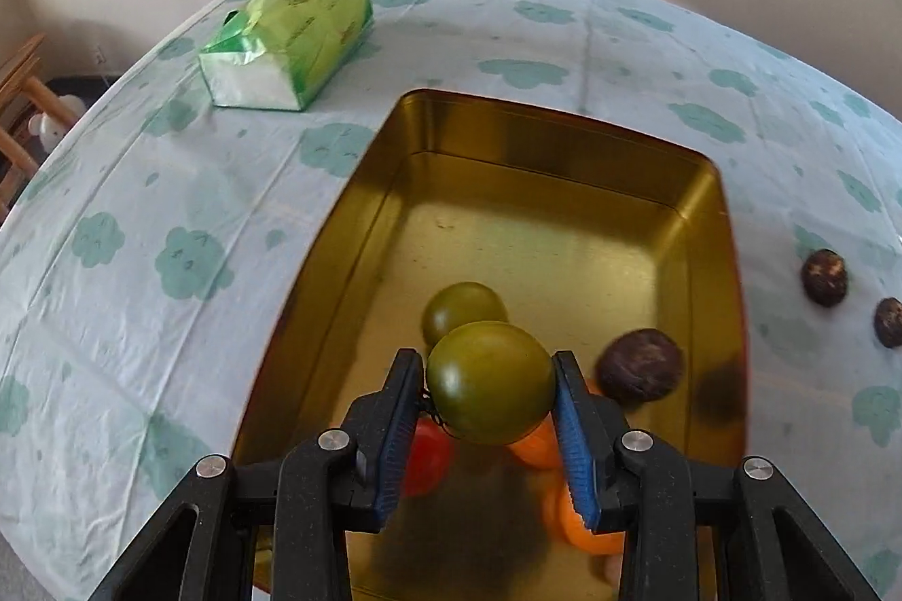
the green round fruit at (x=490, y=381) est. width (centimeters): 3
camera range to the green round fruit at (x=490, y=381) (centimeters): 10
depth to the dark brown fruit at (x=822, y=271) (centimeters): 20
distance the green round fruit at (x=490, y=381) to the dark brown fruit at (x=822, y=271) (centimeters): 24
